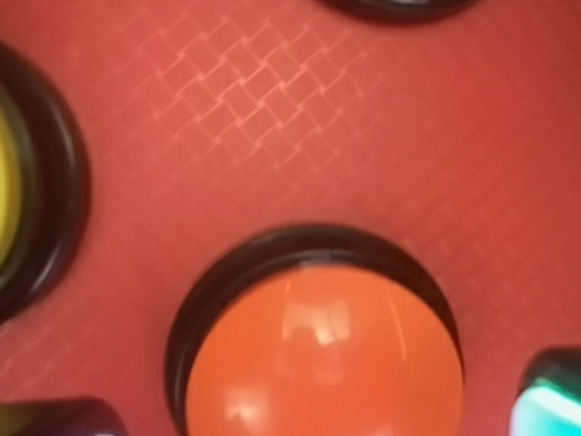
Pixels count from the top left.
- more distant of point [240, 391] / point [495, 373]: point [495, 373]
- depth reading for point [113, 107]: 15.0 cm
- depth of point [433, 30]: 15.8 cm
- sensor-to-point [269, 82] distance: 15.4 cm
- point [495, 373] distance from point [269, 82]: 12.1 cm
